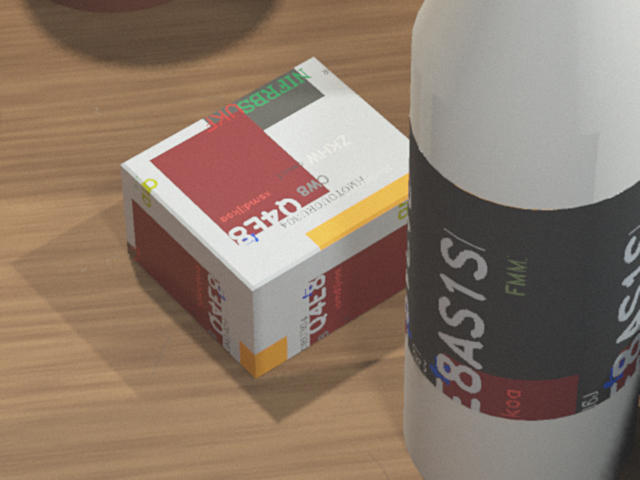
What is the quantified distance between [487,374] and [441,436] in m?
0.034

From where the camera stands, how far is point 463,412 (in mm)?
721

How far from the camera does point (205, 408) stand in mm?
771

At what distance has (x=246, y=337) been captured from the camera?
2.519ft

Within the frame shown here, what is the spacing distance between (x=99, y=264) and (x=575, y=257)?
177 mm

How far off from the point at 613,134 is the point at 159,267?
0.602 feet

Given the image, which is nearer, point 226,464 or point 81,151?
point 226,464

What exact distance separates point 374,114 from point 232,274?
6.7 centimetres

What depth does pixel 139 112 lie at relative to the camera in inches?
33.24

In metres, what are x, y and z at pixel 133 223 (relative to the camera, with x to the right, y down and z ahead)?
(-0.050, -0.004, 0.793)

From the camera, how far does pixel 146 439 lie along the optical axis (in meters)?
0.764

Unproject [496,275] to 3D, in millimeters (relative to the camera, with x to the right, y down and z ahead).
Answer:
(41, 8, 679)

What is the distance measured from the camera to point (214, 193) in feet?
2.534

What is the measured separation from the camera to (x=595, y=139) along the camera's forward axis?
2.120ft

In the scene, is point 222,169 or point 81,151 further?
point 81,151

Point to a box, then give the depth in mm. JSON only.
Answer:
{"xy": [274, 215], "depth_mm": 767}

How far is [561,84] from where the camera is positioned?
637 mm
